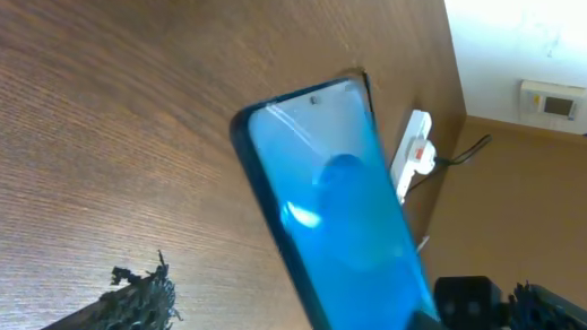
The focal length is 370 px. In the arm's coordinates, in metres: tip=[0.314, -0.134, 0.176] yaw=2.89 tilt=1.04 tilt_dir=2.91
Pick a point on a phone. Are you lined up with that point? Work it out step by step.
Phone: pixel (304, 136)
Spot straight below the gripper: (18, 152)
Error right in the picture ≈ 0.033 m
Error up in the picture ≈ 0.028 m
Picture right, in the arm's axes = (cos(yaw), sin(yaw)) = (cos(2.89), sin(2.89)) = (-0.969, 0.249)
Picture up, in the arm's axes = (-sin(yaw), cos(yaw)) = (-0.249, -0.969)
Move = error right × picture right + error up × picture up = 0.033 × (-0.969, 0.249) + 0.028 × (-0.249, -0.969) = (-0.039, -0.019) m
Target = tip + move = (0.314, -0.134) + (-0.039, -0.019) = (0.275, -0.153) m
Distance to move = √((-0.039)² + (-0.019)²) = 0.043 m
Lined up (within 0.02 m)? 0.043 ≥ 0.02, so no
